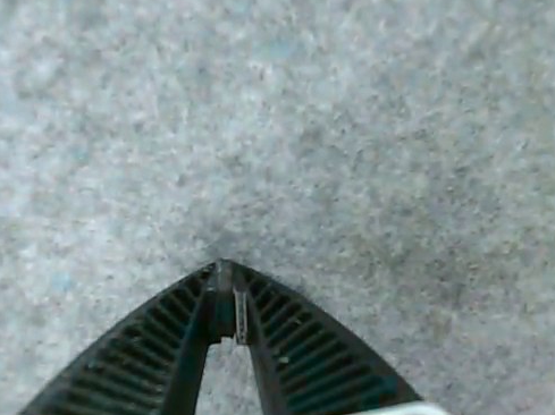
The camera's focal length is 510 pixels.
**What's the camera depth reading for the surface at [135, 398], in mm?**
84mm.

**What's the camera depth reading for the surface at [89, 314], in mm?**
120mm.

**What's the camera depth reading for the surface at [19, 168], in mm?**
108mm.

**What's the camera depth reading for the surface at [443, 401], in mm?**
135mm.

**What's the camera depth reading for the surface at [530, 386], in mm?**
135mm.

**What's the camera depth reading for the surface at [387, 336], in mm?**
127mm.

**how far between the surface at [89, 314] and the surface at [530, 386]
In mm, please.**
111mm.

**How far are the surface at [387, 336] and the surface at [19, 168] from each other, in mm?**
92mm.

